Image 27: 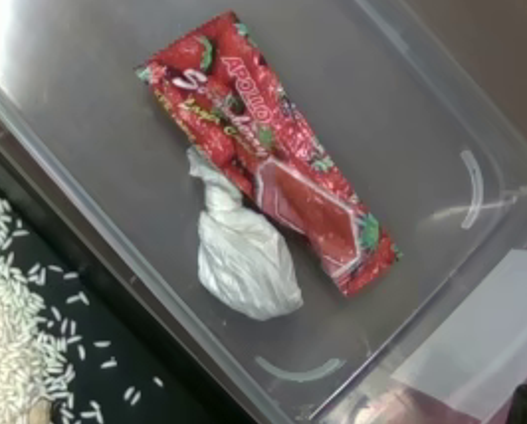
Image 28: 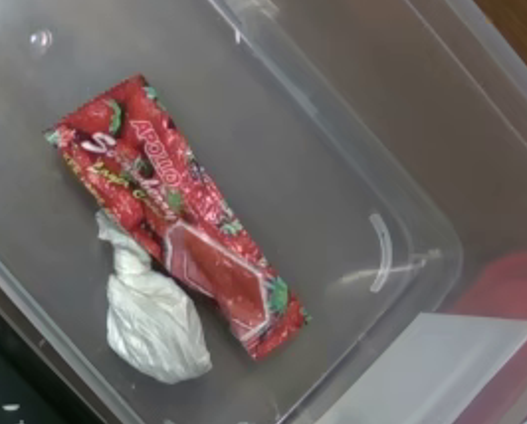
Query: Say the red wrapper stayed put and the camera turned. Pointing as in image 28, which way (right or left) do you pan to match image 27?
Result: left
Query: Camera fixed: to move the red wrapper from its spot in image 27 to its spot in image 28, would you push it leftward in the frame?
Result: yes
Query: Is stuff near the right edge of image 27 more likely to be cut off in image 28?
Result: no
